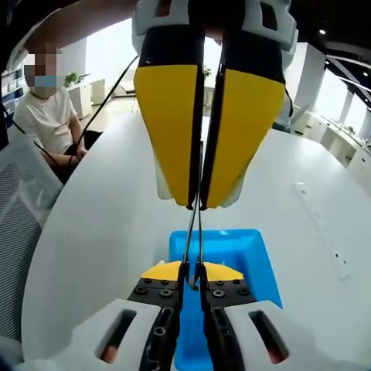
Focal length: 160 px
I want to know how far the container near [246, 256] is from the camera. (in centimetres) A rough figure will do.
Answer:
21cm.
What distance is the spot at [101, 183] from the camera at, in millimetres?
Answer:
316mm.
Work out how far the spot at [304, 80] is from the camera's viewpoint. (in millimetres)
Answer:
2419mm.
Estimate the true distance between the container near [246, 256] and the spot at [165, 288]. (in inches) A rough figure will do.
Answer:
7in.
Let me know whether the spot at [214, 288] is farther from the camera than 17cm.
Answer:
No.
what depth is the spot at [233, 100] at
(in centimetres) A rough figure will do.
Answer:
4cm.
